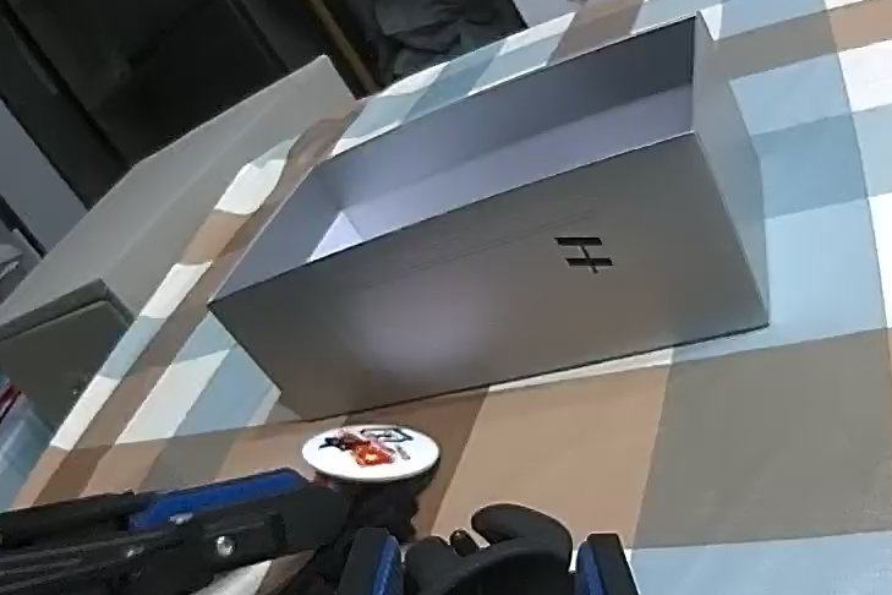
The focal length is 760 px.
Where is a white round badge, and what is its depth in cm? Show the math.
Pixel: (371, 456)
Edge pixels: (302, 453), (439, 453)
Span in the image = 439 - 302 = 137 px
True span ≈ 4.2 cm
Distance from the camera = focal length · true span / span in the image = 760 · 4.2 / 137 = 23.3 cm
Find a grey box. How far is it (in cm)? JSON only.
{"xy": [575, 212], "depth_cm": 19.5}
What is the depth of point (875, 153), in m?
0.24
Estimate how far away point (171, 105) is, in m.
2.21
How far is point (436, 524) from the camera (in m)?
0.21
